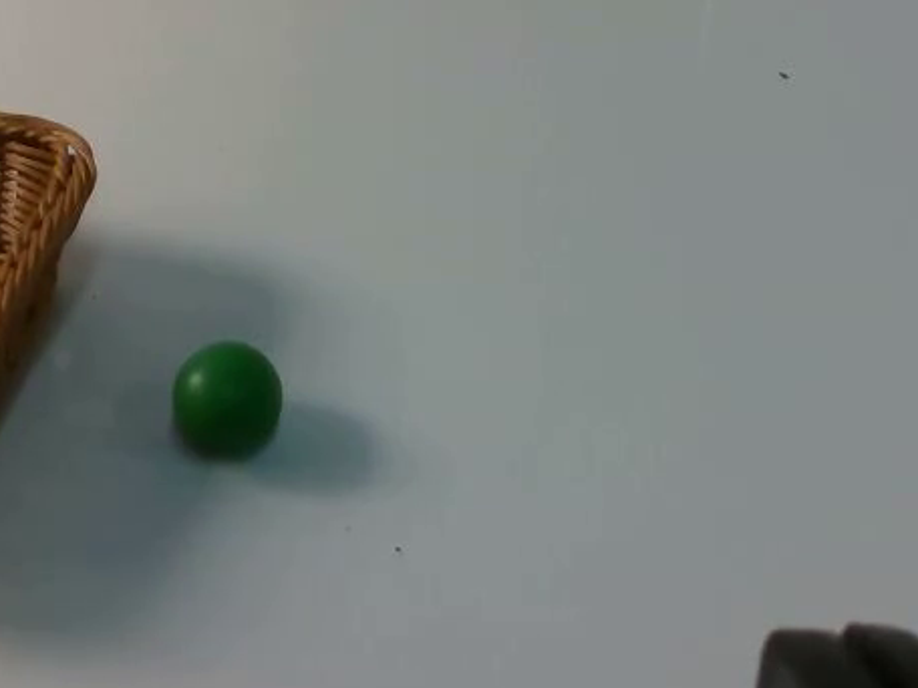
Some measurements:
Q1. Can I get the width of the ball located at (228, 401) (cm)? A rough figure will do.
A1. 4 cm or so.

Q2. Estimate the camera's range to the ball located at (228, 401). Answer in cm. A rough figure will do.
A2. 47 cm from the camera.

